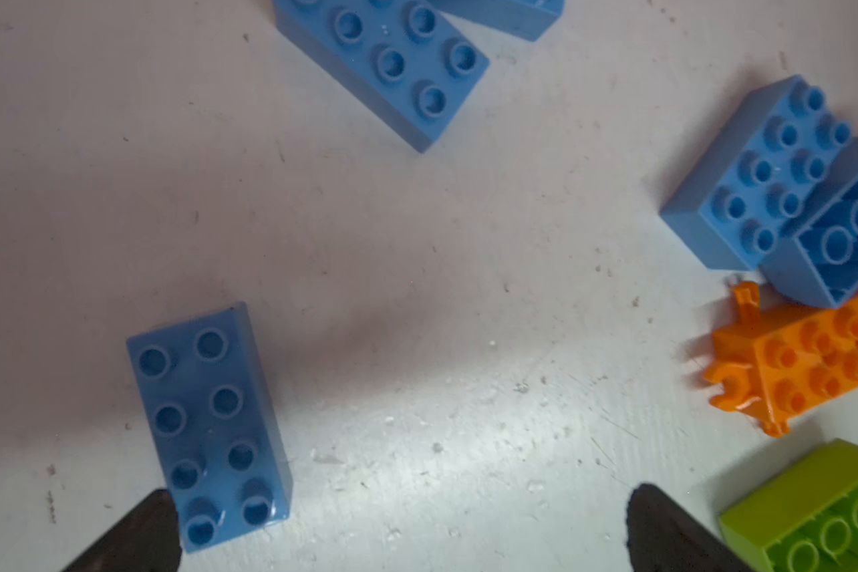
1. Along the gripper's pointing direction, would the pronged orange lego located at (799, 355) lie beyond a 4.5 centimeters advance?
Yep.
2. where's the blue brick located at (198, 372) from the tool tip, lateral vertical and depth
Answer in cm. Leave out the unit. Use signs: + is left and up and forward.
(+5.8, +0.1, +4.3)
3. Does the hand have to go higher or lower in its camera image to point at the blue lego located at (353, 15)?
up
4. Align with the pronged orange lego located at (799, 355): left or right?
right
